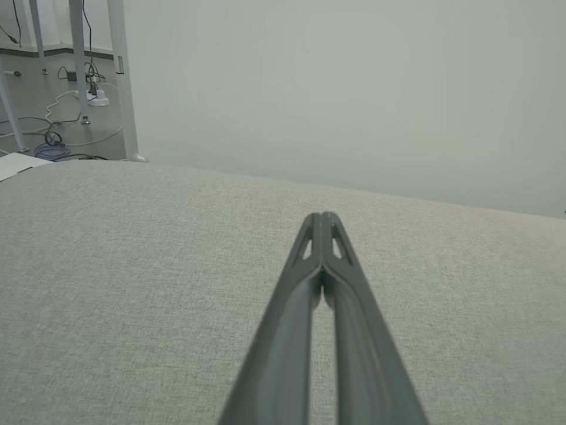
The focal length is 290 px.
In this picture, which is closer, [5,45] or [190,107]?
[190,107]

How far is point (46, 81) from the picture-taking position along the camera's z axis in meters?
1.86

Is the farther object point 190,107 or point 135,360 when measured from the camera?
point 190,107

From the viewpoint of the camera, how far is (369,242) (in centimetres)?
32.9

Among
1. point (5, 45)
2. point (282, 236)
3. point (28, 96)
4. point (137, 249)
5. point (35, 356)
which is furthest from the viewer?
point (5, 45)

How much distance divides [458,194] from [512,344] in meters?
0.56

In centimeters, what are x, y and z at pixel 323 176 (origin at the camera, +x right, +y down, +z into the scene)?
(10.2, -9.1, 70.5)

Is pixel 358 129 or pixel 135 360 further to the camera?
pixel 358 129

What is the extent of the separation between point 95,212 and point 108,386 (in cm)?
20.0

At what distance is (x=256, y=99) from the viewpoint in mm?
611

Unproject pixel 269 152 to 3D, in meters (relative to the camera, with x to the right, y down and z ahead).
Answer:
(-0.030, -0.142, 0.680)

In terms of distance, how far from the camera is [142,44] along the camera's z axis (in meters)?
0.57

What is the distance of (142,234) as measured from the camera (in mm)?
302

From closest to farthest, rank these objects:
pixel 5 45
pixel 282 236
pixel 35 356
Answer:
1. pixel 35 356
2. pixel 282 236
3. pixel 5 45

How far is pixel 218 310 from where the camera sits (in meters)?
0.24

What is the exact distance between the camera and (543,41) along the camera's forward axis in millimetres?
497

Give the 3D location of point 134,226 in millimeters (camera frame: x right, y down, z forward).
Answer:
(-153, 14, 312)

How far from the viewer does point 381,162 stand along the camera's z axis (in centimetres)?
67.2

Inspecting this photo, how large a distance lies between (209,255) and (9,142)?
56.52 inches

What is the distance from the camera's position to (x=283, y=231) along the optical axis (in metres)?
0.33

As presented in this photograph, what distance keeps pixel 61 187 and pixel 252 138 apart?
383 millimetres

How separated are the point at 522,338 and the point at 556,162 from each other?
65.8cm

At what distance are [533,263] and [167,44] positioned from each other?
0.71 meters
